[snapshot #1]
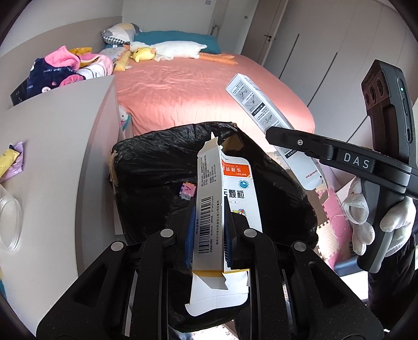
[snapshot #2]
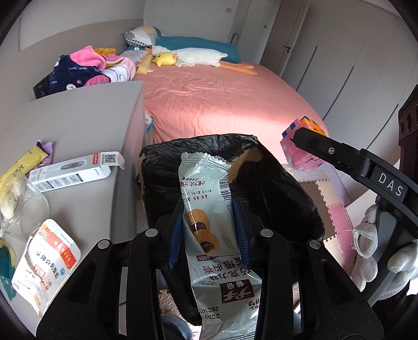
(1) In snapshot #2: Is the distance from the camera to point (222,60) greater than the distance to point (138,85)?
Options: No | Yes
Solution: Yes
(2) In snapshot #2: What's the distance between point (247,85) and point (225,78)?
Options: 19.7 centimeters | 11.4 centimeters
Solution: 19.7 centimeters
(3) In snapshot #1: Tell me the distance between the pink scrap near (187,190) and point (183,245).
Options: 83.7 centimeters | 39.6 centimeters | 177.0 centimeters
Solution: 39.6 centimeters
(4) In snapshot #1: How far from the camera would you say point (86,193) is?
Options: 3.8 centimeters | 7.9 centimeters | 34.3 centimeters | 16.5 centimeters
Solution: 16.5 centimeters
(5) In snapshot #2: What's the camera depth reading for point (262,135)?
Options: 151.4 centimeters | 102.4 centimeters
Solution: 102.4 centimeters
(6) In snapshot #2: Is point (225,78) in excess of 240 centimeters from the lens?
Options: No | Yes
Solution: No
